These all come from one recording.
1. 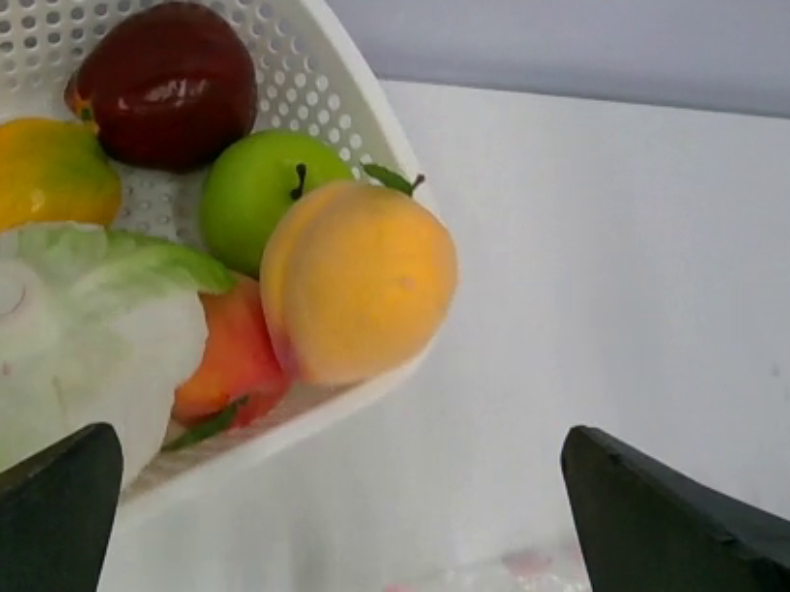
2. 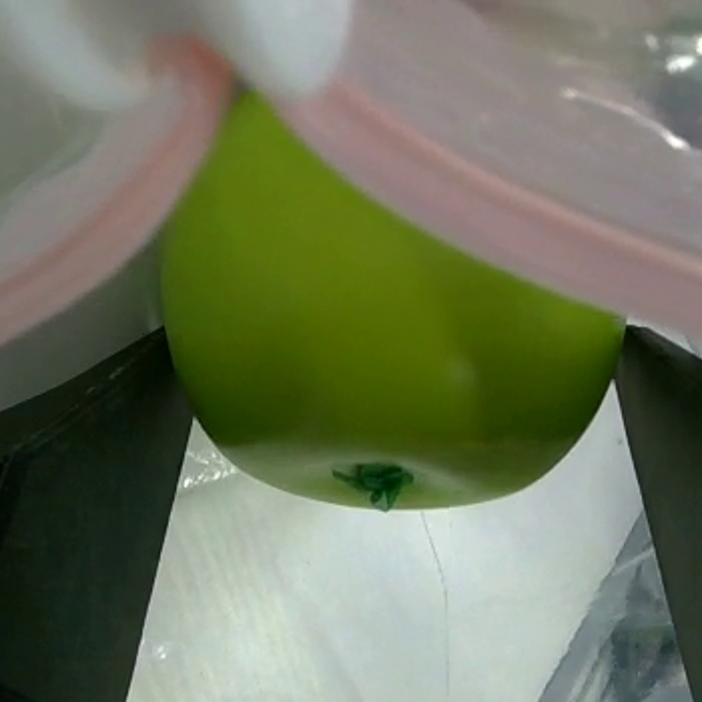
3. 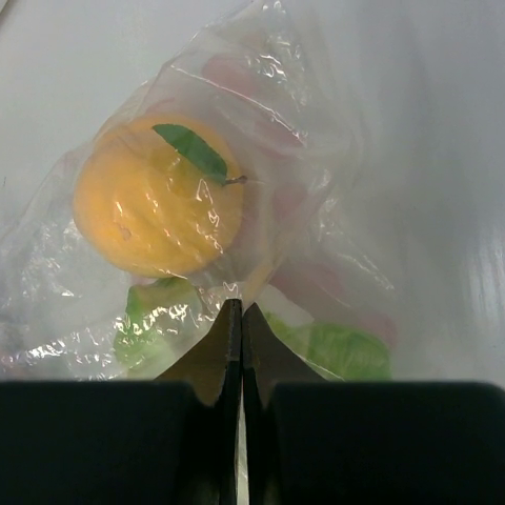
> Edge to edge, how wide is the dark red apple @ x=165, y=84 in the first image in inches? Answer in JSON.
{"answer_in": 3.3}
